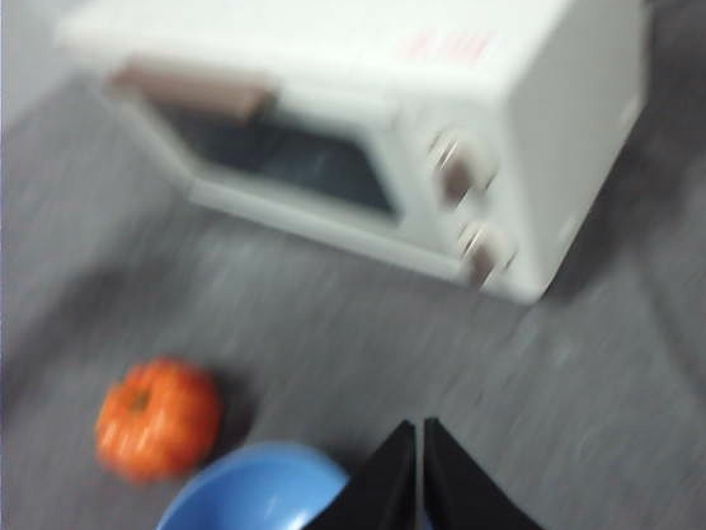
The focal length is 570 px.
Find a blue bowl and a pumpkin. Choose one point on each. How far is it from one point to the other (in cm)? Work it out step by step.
Blue bowl: pixel (241, 516), depth ≈ 36.9 cm
Pumpkin: pixel (158, 420), depth ≈ 38.6 cm
Difference in the image plane ≈ 8.5 cm
Depth difference = 38.6 − 36.9 = 1.7 cm
Straight-line distance = √(difference in the image plane² + depth difference²) = √(8.5² + 1.7²) = 8.7 cm
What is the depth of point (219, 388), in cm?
44.8
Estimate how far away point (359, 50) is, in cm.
28.9
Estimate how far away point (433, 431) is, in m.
0.12
